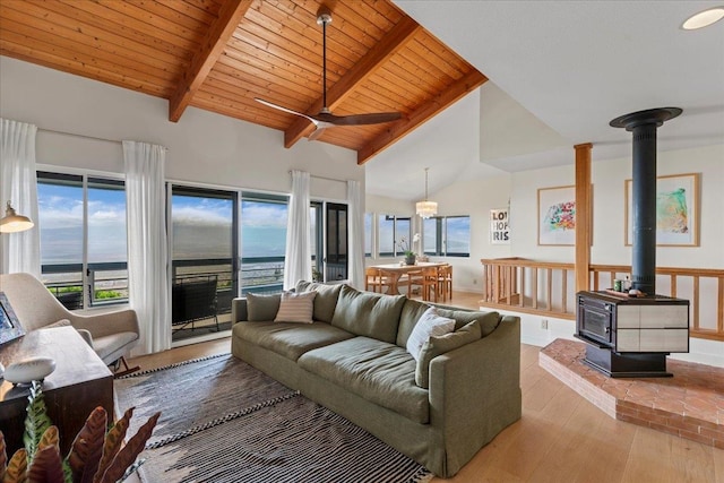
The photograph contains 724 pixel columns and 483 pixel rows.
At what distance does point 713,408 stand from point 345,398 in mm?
2620

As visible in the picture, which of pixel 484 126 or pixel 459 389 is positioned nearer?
pixel 459 389

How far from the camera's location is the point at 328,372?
8.40 feet

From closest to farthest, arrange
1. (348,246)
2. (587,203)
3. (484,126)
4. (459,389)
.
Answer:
(459,389), (587,203), (484,126), (348,246)

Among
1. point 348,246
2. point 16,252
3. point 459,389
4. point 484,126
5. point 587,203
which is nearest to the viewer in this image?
point 459,389

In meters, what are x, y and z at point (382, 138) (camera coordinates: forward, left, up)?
(6.02, -0.37, 1.80)

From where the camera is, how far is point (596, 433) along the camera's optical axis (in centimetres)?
240

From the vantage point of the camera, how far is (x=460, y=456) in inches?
80.0

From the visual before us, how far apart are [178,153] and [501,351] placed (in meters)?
4.21

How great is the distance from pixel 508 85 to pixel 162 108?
3880 millimetres

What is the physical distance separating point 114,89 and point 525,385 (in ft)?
17.3

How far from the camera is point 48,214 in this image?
358 centimetres

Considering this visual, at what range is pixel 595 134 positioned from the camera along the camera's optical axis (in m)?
3.62

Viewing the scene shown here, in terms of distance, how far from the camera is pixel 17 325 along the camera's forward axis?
2.34 metres

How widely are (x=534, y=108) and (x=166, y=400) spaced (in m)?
4.01

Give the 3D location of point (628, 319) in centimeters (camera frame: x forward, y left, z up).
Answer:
(294, -227, -67)

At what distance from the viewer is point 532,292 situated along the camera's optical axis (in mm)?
5137

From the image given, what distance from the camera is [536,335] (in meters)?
4.43

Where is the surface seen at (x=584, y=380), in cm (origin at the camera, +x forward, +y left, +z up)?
(299, -193, -121)

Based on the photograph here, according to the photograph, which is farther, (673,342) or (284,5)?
(284,5)

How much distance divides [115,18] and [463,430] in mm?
4453

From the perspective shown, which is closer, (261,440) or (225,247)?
(261,440)

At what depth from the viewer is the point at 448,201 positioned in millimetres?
9055
